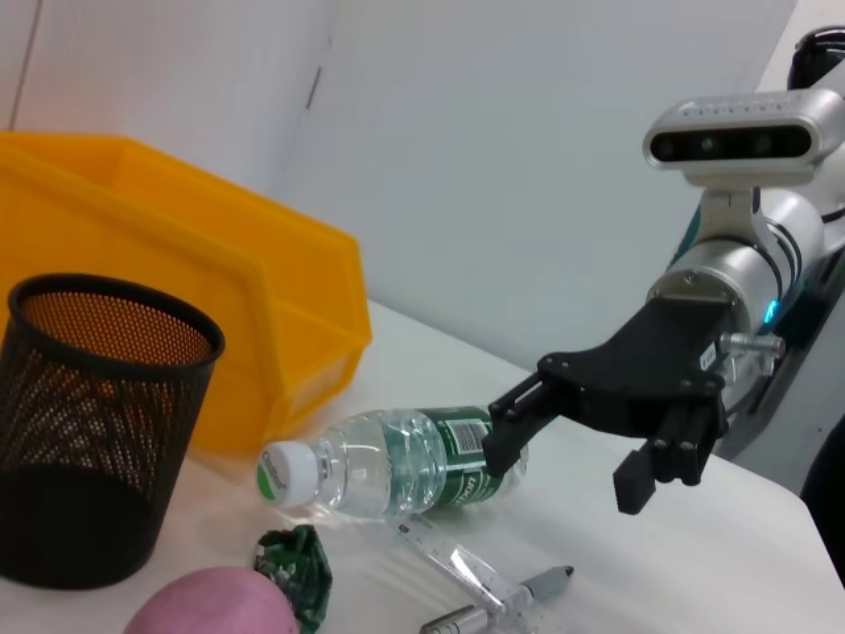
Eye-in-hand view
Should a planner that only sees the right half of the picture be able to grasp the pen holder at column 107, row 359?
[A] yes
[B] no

B

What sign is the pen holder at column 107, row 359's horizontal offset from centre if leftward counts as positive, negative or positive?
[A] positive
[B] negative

A

